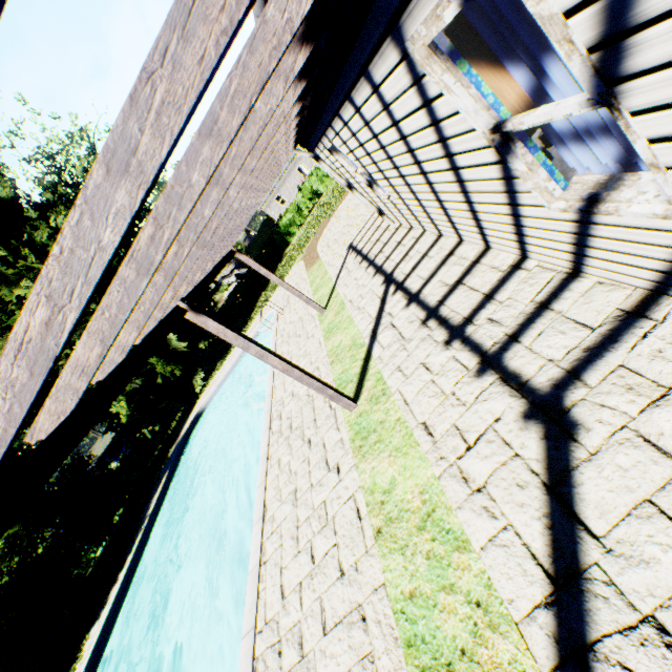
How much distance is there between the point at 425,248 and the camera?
6.48 meters

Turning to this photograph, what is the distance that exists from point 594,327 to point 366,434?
9.79ft

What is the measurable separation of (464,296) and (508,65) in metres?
2.83

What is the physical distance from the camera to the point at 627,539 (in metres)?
2.00

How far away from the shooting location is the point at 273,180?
761cm

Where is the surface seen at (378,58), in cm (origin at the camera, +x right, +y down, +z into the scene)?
(31, -199, 241)

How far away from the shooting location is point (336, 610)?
350cm

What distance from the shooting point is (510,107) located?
90.1 inches

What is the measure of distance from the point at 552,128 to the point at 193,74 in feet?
8.37

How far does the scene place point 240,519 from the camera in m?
12.9

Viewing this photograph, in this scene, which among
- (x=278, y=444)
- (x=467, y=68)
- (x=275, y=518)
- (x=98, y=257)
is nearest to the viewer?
(x=98, y=257)

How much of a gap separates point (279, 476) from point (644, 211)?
245 inches

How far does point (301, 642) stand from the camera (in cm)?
366

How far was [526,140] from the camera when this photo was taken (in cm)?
238

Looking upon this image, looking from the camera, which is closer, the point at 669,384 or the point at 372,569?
the point at 669,384

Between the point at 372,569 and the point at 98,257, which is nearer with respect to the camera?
the point at 98,257

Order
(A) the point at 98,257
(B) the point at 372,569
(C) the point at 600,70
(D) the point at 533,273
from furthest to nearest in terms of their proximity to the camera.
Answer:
1. (D) the point at 533,273
2. (B) the point at 372,569
3. (C) the point at 600,70
4. (A) the point at 98,257

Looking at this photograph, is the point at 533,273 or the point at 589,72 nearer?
the point at 589,72

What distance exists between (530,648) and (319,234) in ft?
60.8

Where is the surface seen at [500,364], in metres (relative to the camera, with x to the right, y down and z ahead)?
(1.70, 0.30, 3.48)

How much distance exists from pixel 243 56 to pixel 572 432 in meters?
3.23

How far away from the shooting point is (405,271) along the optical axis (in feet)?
21.8

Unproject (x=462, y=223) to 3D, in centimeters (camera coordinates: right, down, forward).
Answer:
(173, -154, 459)
